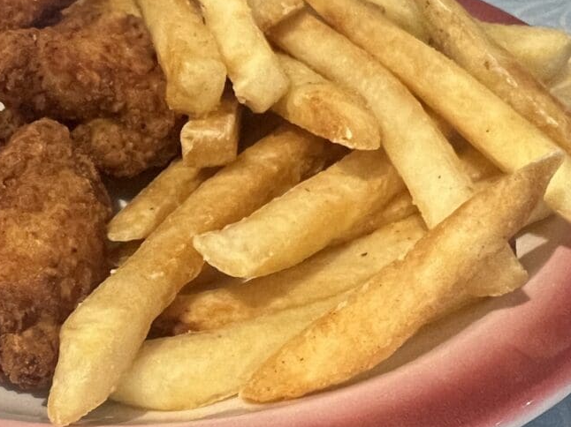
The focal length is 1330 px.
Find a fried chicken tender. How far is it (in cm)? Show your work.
Location: (34, 253)
Edge pixels: (9, 381), (59, 125)
Apparent size = sqrt((59 - 9)**2 + (381 - 125)**2) = 261 px
Physical size ~ 6.6 cm
Depth = focal length * physical size / apparent size = 1330 * 6.6 / 261 = 33.6 cm
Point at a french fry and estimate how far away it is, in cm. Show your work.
Location: (404, 293)
Edge pixels: (257, 401), (561, 161)
Apparent size = sqrt((561 - 257)**2 + (401 - 161)**2) = 387 px
Physical size ~ 8.7 cm
Depth = focal length * physical size / apparent size = 1330 * 8.7 / 387 = 29.9 cm
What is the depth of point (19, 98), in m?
0.384
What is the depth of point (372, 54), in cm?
35.1
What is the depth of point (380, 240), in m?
0.334
